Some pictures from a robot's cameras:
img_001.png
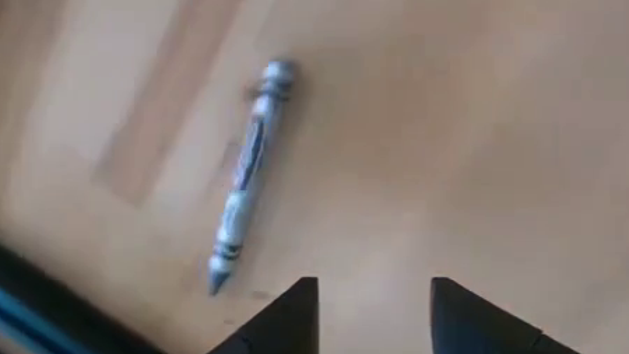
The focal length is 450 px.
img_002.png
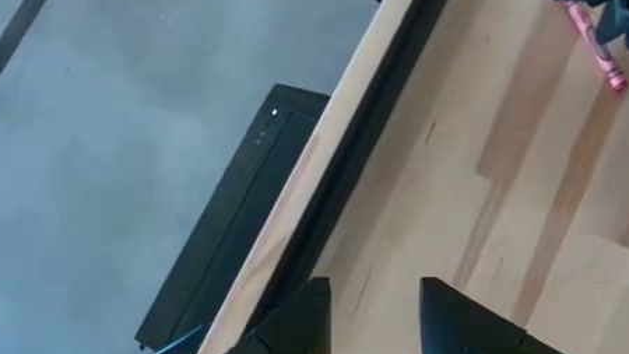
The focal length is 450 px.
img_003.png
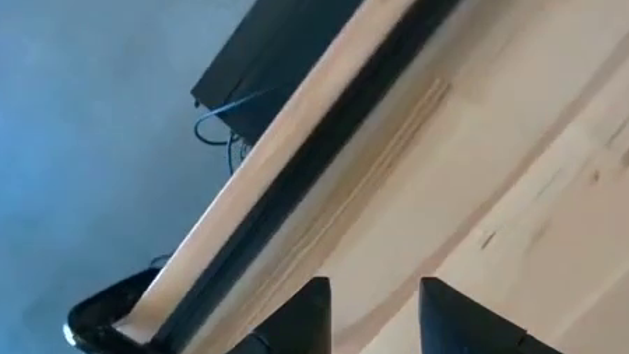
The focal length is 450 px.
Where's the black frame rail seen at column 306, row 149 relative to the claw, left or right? Left
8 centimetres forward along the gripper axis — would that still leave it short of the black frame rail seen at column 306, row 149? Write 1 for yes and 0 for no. 1
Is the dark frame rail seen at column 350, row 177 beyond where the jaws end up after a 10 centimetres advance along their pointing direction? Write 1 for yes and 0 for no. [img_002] 1
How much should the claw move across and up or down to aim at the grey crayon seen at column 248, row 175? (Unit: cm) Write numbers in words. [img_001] Left four centimetres / up two centimetres
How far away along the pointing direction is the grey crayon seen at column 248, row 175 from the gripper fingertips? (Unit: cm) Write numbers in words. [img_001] Six centimetres
